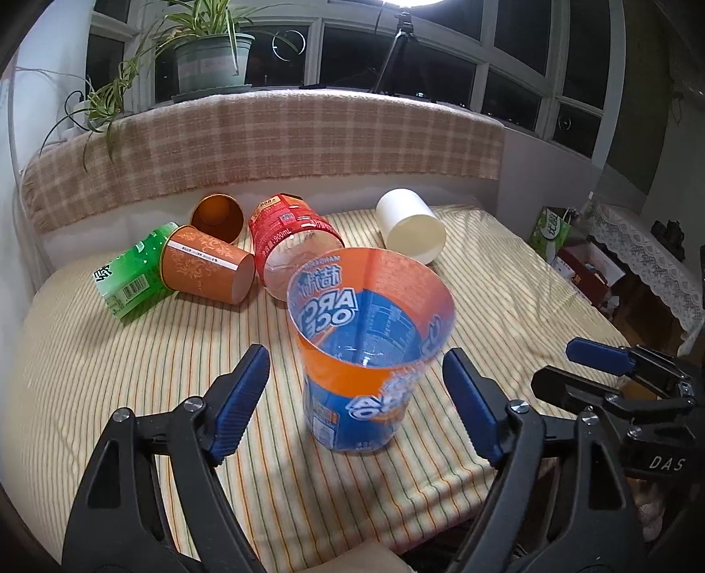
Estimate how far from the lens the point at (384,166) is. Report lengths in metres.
Looks like 0.409 metres.
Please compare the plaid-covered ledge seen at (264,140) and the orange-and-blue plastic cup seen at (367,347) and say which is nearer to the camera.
Going with the orange-and-blue plastic cup.
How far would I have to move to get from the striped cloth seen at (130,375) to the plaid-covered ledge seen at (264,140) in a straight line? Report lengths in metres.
That's roughly 0.324 metres.
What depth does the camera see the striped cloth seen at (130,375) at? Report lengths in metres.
Roughly 0.171 metres from the viewpoint.
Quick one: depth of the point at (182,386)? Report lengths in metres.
Looks like 0.177 metres.
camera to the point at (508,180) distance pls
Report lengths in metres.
Roughly 0.530 metres.
